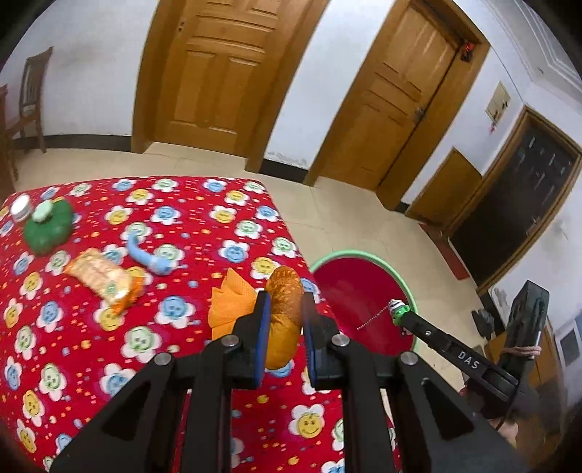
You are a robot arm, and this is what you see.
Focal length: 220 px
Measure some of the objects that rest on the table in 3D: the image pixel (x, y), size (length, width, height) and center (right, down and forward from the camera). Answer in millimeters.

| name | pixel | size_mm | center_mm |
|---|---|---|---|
| blue curved object | [158, 266] | [69, 22, 18] | [-162, 24, 213] |

